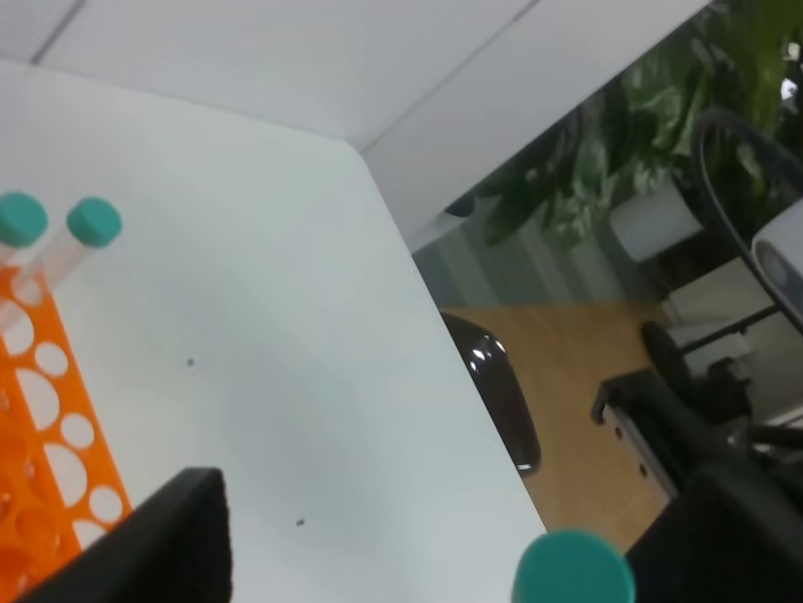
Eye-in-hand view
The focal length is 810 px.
Looking down the gripper's axis, the fingertips are behind the test tube at <94, 223> by 258 mm.
Relative to the jaws, the side-to-side position of the test tube at <94, 223> is 157 mm to the left.
